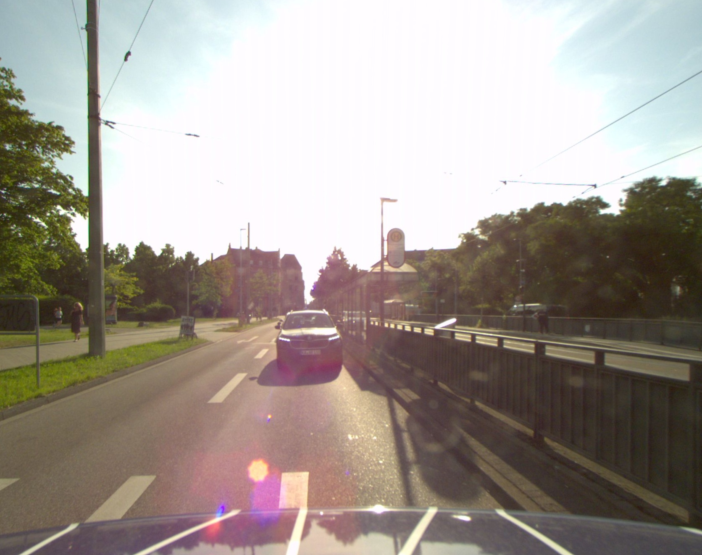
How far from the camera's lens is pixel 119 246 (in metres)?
57.0

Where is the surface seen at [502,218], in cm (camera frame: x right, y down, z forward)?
(1652, -632, 4621)

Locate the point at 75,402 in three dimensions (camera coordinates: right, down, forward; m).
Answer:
(-5.37, 2.41, 6.62)

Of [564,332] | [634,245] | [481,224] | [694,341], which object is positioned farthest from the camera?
[481,224]

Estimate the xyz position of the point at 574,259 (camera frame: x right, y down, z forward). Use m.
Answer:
(16.91, -1.16, 32.28)

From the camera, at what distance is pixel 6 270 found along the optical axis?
465 inches

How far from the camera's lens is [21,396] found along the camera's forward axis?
6.14 metres

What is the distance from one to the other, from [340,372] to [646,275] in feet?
113

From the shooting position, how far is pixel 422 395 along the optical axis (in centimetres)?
642

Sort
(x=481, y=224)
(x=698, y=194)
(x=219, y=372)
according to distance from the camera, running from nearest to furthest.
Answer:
(x=219, y=372) → (x=698, y=194) → (x=481, y=224)

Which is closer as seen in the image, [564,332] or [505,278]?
[564,332]

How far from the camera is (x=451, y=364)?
18.8 ft

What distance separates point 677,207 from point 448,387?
35406 mm

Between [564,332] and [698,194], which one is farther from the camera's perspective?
[698,194]

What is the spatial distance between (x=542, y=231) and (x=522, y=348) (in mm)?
20203

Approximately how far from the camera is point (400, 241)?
1168 centimetres

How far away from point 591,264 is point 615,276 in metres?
2.30

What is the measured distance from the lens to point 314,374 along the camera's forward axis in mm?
9430

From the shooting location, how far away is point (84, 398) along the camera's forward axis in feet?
22.4

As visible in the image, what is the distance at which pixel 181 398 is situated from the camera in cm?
692

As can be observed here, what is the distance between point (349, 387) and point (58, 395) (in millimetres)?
5756

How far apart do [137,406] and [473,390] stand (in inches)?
222

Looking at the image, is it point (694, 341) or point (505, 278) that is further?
point (505, 278)
